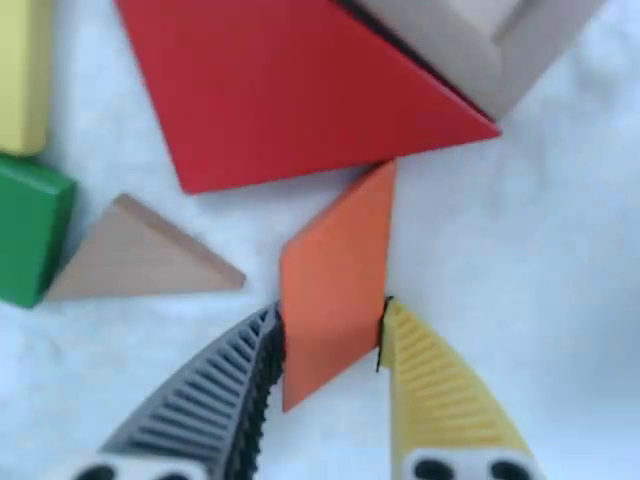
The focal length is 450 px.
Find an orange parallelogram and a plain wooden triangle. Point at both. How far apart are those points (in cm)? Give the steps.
Orange parallelogram: at (335, 271), depth ≈ 10.5 cm
Plain wooden triangle: at (135, 258), depth ≈ 10.8 cm
Gap across the image ≈ 4.8 cm
Depth gap = 10.8 - 10.5 = 0.3 cm
Distance = √(gap across the image² + depth gap²) = √(4.8² + 0.3²) = 4.8 cm
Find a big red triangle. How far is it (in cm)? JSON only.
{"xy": [291, 81], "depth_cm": 9.1}
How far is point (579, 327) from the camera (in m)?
0.12
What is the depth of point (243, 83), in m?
0.09
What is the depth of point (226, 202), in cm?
10.9
